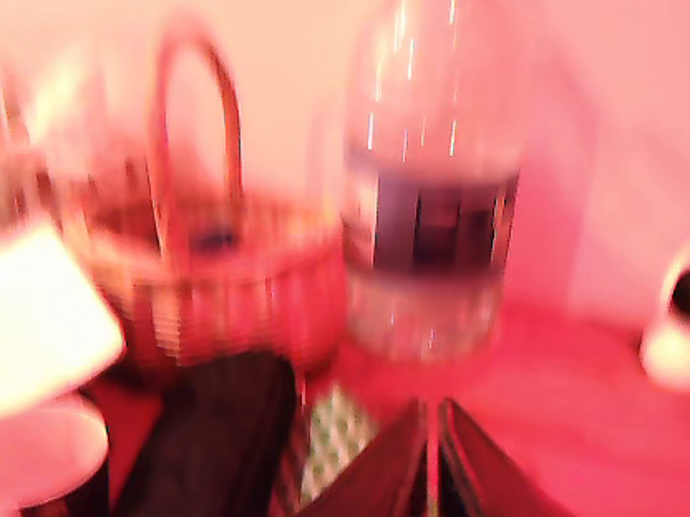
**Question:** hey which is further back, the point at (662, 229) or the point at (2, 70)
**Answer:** the point at (2, 70)

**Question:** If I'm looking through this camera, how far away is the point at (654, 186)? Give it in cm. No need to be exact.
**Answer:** 66 centimetres

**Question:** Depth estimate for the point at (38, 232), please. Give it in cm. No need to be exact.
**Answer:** 61 centimetres

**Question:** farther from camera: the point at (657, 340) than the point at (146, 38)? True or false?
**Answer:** false

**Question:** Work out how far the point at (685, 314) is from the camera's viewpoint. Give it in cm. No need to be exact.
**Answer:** 61 centimetres

